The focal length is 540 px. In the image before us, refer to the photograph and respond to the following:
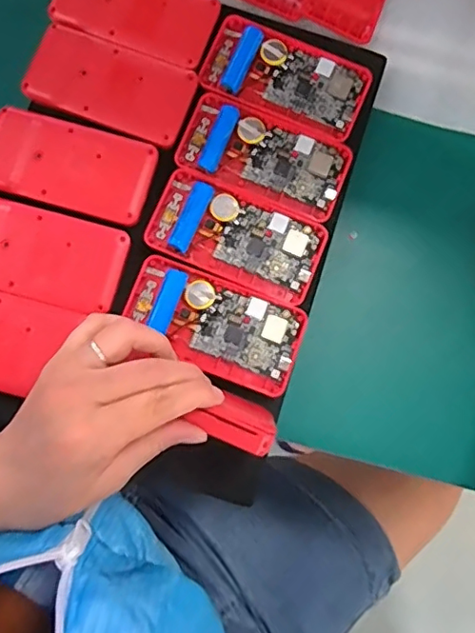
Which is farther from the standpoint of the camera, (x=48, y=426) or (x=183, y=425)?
(x=183, y=425)

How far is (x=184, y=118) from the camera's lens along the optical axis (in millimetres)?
385

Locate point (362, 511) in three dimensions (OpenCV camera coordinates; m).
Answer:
(0.126, 0.192, 0.584)

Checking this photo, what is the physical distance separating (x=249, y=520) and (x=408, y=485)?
172 millimetres

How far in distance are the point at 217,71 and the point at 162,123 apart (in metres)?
0.060

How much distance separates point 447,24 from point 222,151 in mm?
218

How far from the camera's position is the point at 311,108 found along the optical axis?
392 millimetres

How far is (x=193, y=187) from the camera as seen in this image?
385mm

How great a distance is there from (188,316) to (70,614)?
178mm

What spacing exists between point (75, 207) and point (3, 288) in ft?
0.241

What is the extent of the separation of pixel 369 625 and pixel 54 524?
951 millimetres

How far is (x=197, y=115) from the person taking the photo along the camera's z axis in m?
0.388

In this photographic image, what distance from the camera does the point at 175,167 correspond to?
15.19 inches

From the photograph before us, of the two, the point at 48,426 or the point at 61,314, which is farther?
the point at 61,314

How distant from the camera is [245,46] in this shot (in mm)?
386

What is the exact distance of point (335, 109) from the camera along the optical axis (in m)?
0.391

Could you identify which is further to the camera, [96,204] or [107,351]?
[96,204]

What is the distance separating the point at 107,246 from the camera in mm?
377

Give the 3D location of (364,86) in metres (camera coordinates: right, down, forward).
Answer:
(0.096, -0.175, 0.391)

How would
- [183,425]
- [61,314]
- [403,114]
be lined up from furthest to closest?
[403,114], [61,314], [183,425]

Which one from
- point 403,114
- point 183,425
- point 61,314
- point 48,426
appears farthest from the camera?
point 403,114

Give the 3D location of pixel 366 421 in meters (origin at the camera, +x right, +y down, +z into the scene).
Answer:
(0.096, 0.075, 0.419)

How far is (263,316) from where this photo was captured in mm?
383
